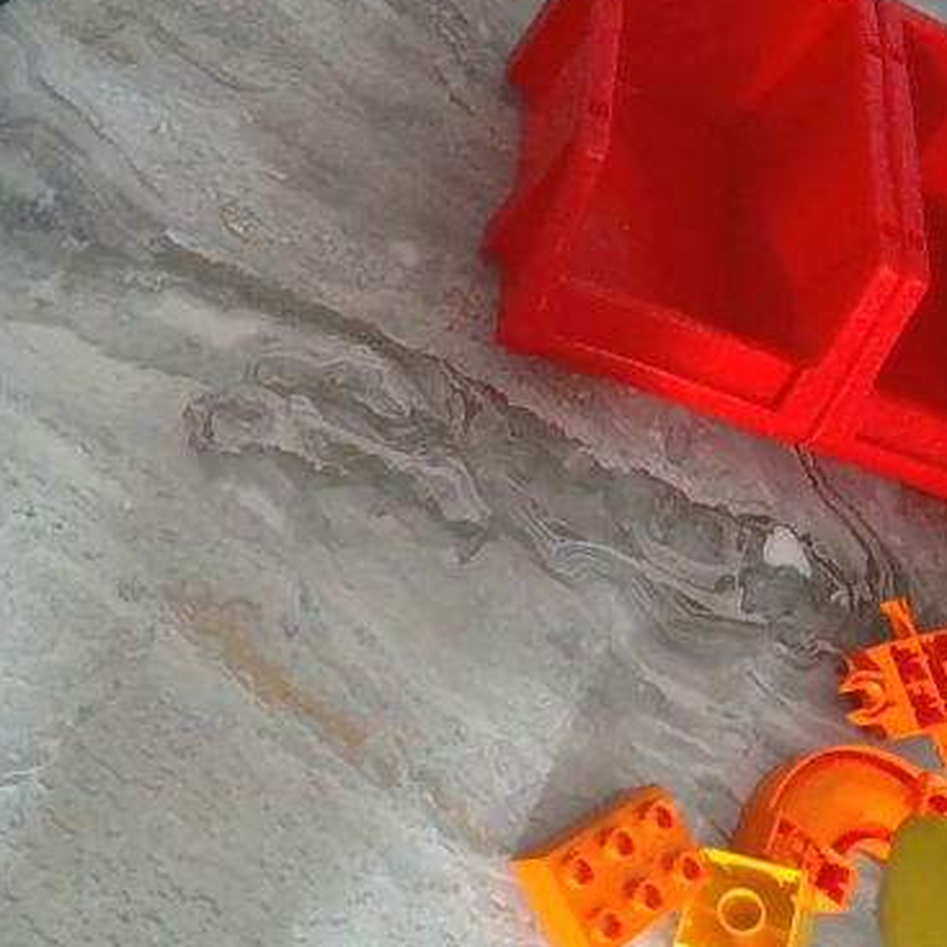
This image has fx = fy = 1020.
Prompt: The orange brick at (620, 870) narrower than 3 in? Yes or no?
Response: yes

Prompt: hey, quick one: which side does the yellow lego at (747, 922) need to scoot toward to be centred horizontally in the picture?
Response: left

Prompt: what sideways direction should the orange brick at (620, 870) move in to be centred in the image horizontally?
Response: left

